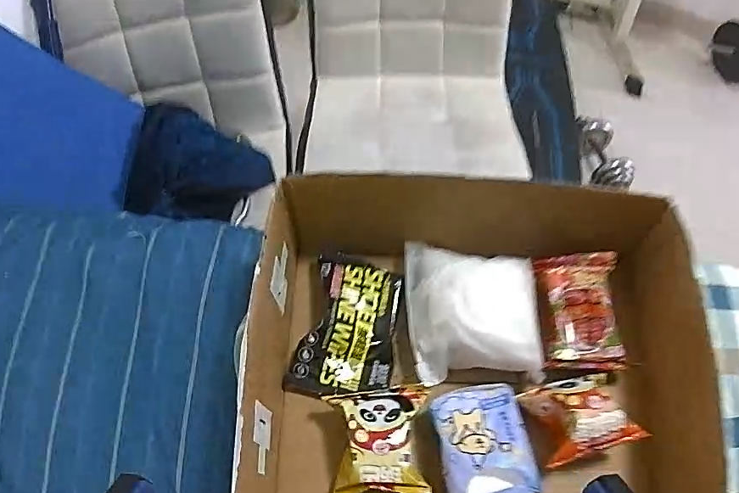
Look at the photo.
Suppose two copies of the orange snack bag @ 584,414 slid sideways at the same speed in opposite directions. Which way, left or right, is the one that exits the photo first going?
right
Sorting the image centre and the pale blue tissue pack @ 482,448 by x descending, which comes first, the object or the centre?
the object
